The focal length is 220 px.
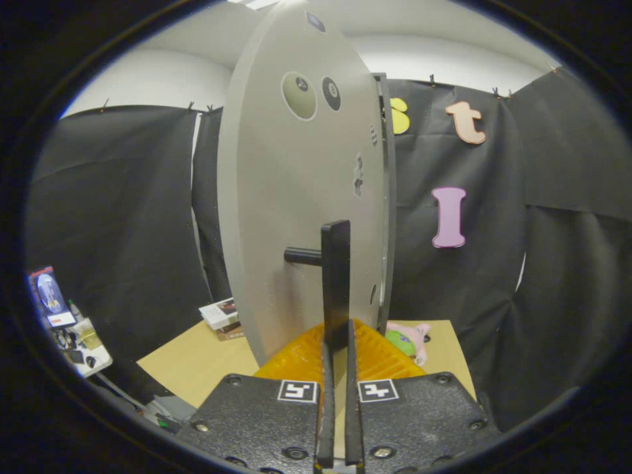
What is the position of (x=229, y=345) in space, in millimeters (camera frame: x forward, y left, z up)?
(300, 151, -206)

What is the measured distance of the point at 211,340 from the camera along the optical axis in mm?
306

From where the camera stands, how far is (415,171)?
48.1 cm

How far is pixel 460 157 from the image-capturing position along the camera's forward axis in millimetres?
433

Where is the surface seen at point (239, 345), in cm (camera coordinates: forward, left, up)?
(30.3, 13.2, -20.4)

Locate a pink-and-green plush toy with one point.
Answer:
(409, 339)

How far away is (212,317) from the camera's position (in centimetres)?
31.1

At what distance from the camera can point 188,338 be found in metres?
0.309

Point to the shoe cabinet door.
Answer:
[302, 217]

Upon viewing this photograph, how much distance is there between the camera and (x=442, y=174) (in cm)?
46.0

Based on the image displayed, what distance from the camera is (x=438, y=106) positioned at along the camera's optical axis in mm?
417

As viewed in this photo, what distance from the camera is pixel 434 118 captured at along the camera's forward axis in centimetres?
43.0
